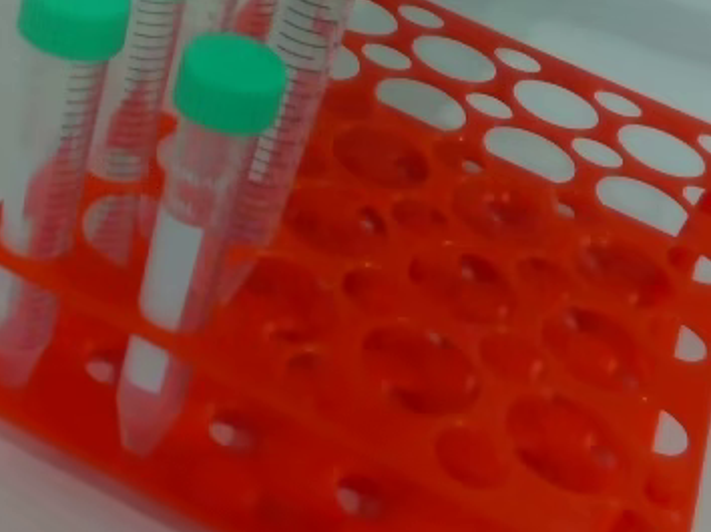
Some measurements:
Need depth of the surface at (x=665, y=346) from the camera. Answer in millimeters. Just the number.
322

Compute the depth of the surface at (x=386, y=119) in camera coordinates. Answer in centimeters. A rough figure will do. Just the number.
36

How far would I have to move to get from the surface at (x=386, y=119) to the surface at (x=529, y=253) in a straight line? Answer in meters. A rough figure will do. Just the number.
0.06

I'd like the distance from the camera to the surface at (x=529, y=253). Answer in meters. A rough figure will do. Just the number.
0.33

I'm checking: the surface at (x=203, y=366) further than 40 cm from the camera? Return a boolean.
False

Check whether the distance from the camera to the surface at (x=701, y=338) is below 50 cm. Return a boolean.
True

